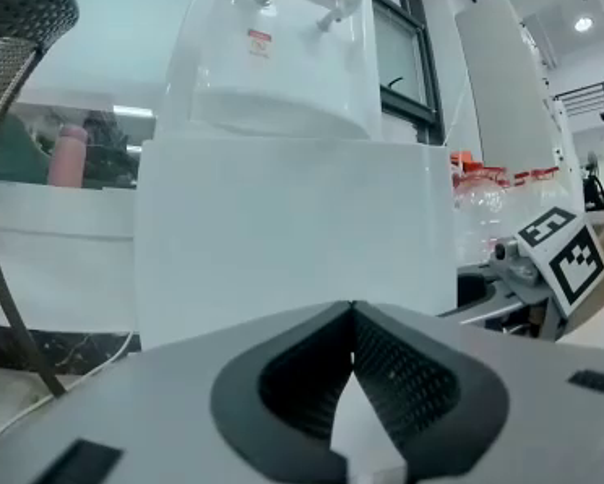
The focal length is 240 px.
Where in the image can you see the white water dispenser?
(284, 46)

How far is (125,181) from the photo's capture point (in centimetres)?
73.6

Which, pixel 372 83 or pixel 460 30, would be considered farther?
pixel 460 30

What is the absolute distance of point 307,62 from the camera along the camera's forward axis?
11.44 inches

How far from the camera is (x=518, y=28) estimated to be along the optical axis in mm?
732

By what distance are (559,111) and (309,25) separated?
200.7 centimetres

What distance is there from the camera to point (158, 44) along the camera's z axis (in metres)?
0.698

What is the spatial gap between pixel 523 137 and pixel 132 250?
168.5 cm

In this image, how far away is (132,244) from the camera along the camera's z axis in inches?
18.50

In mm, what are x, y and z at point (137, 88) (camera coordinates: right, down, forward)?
(-619, -505, 707)

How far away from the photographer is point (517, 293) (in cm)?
16.6

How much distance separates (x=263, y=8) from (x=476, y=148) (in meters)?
1.433

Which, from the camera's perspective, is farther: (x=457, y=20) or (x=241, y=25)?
(x=457, y=20)

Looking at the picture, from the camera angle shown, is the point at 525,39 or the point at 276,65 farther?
the point at 525,39

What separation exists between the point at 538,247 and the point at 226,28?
418 mm

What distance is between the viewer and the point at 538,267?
5.90 inches

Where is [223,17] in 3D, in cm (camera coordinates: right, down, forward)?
(-11.3, -26.9, 22.4)

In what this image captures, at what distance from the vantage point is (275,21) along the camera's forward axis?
0.261m
